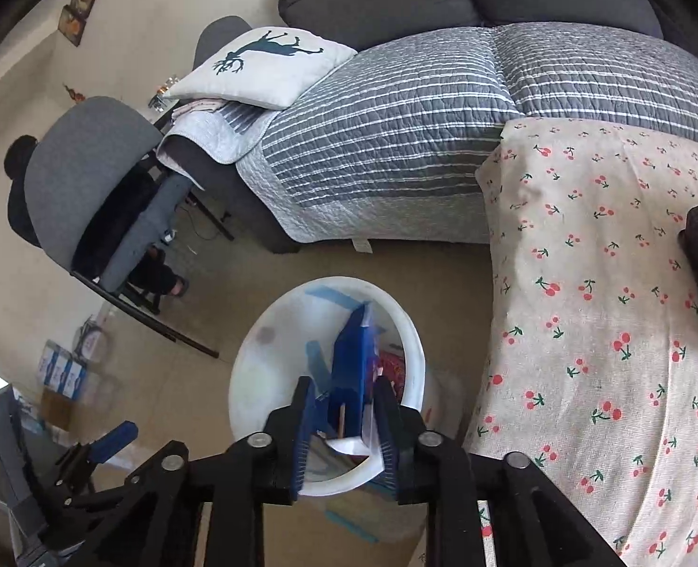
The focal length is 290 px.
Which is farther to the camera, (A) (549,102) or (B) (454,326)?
(B) (454,326)

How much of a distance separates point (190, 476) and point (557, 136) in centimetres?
36.5

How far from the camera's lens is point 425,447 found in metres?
0.070

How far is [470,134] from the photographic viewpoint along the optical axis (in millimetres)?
316

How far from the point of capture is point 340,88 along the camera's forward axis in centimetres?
42.6

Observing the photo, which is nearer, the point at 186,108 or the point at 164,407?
the point at 186,108

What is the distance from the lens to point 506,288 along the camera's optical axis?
182mm

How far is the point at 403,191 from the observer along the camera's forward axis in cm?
45.5

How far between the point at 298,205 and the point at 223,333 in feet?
1.664

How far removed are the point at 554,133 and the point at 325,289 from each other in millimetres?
290

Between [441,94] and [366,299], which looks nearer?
[366,299]

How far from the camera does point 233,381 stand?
10.09 inches

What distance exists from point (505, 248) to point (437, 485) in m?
0.199

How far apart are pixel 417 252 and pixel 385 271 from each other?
8.3cm

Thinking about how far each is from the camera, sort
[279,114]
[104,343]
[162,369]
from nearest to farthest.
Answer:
[279,114] < [162,369] < [104,343]

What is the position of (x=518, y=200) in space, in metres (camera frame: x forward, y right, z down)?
(0.216, 0.146, -0.076)

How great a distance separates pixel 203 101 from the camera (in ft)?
1.725

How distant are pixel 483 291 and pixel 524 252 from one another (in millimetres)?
330

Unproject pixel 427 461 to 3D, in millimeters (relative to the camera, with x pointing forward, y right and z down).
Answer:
(68, 22, 49)

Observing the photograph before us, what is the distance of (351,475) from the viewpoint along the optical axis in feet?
0.535

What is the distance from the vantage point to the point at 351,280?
251 millimetres

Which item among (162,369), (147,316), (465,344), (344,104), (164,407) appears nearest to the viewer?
(344,104)

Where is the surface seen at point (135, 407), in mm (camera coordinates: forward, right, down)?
(945, -950, 523)
